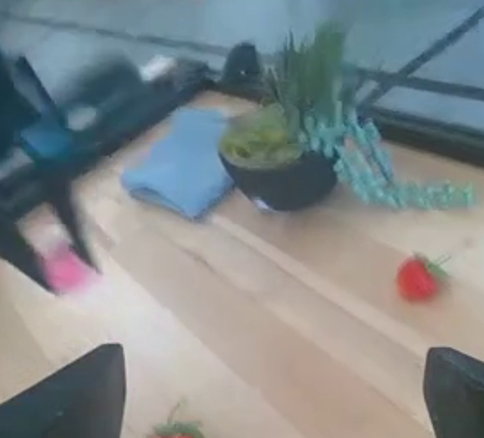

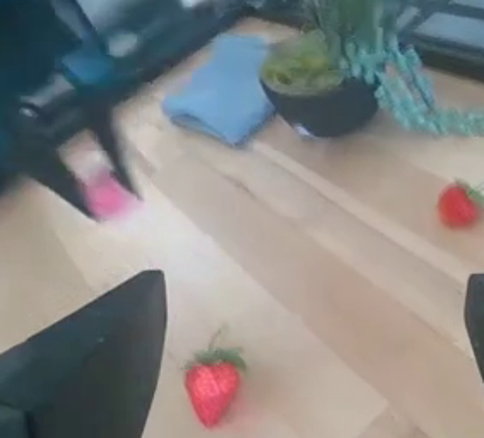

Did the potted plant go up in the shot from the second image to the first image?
no
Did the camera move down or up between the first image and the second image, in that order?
down
